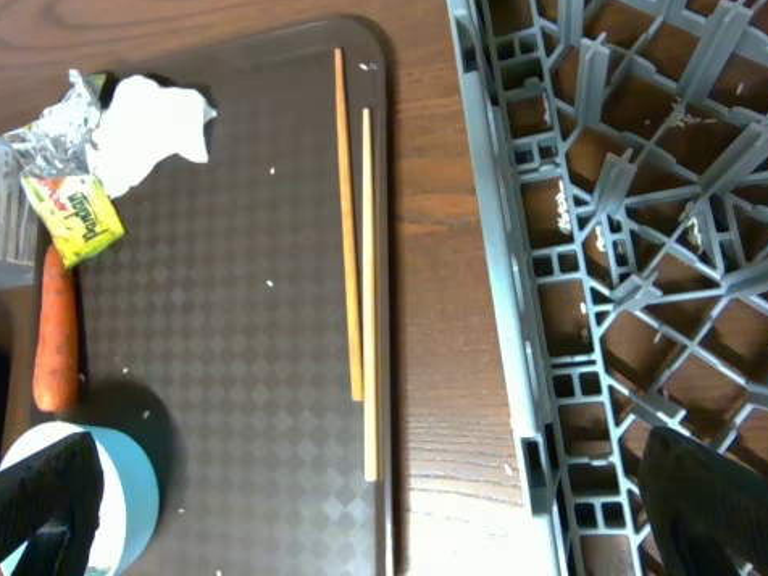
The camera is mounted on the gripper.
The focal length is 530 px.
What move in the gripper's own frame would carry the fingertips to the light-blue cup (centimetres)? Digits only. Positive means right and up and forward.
-16, -19, +17
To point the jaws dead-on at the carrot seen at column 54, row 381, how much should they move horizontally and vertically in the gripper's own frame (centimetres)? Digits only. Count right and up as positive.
-24, -15
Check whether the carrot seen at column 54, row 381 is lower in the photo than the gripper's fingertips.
no
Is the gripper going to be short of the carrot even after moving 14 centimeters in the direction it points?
yes
